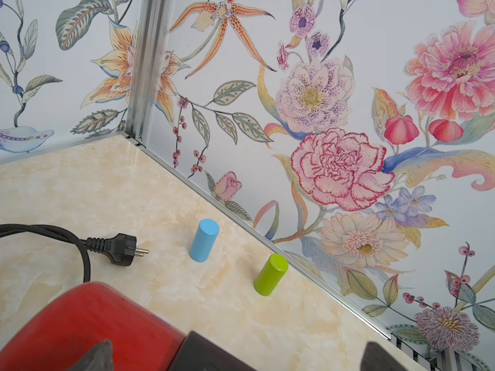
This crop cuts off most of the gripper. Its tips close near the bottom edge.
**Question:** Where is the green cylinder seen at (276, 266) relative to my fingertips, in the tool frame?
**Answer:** Shift 5.2 cm right, 15.7 cm down and 24.1 cm forward.

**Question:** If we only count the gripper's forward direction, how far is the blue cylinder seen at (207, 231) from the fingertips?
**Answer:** 26.0 cm or so.

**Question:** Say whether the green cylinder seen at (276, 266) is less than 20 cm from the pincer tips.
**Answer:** no

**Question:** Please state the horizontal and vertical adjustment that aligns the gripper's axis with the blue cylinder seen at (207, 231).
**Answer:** Aligning the claw with the blue cylinder seen at (207, 231) in the gripper frame takes 4.2 cm left and 11.5 cm down.

